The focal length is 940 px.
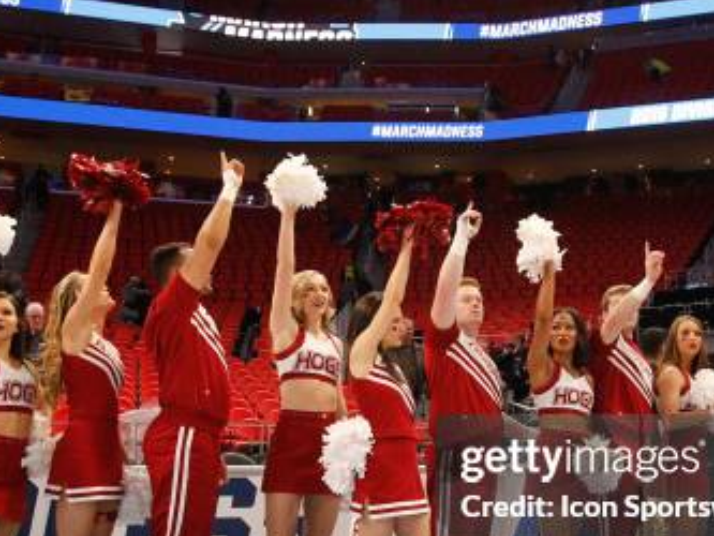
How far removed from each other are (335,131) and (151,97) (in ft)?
15.2

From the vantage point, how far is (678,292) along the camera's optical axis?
1534cm

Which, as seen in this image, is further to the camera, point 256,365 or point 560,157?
point 560,157

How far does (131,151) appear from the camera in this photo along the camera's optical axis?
71.1ft

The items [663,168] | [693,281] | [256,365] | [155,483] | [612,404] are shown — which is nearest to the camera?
[155,483]

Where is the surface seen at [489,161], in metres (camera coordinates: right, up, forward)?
(3.19, 2.53, 22.95)

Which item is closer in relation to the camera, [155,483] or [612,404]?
[155,483]

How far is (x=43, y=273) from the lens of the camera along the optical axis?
18799 mm

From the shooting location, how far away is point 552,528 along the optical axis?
15.2ft

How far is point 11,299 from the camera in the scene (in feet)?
13.5

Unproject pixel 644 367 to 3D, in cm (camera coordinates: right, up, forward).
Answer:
(153, -53, 502)

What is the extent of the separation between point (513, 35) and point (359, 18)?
4836mm

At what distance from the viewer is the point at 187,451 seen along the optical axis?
12.9 feet

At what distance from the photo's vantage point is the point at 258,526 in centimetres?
632

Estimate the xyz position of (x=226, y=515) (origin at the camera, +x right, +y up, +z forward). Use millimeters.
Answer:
(-890, -1685, 6241)

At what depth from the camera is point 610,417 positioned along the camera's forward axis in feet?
16.0

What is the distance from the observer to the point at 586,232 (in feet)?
72.0

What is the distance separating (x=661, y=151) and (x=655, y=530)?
57.7 feet

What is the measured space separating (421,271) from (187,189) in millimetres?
6554

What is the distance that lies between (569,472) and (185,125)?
665 inches

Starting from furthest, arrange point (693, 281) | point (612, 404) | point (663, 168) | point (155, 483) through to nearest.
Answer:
1. point (663, 168)
2. point (693, 281)
3. point (612, 404)
4. point (155, 483)

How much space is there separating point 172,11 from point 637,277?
41.6ft

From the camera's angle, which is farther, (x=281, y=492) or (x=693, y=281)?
(x=693, y=281)
